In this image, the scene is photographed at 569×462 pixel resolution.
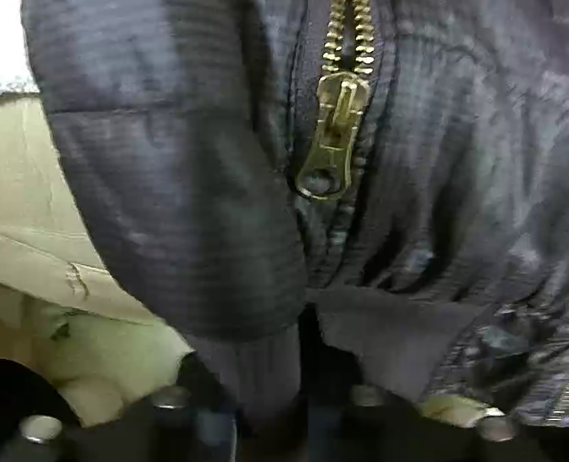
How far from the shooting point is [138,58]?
51 mm

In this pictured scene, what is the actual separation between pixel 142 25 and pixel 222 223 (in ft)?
0.098

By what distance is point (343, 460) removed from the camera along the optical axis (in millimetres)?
71

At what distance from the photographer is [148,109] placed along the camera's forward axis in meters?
0.053

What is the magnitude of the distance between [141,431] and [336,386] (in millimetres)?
42

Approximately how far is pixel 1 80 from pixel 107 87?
1.64 inches

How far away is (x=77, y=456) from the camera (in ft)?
0.204

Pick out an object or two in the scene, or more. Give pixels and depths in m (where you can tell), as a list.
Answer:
- brass zipper (332,119)
- black quilted jacket (504,78)
- ribbed cuff (271,450): 0.088 m

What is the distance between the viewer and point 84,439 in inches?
2.57

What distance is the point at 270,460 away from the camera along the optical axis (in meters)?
0.090

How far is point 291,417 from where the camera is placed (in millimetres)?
85

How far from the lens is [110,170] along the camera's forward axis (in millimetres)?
56

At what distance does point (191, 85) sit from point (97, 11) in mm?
18

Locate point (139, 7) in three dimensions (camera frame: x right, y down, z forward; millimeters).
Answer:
(-20, -31, 50)

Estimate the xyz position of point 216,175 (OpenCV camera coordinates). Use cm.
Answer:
(-0.9, -0.7, 5.7)
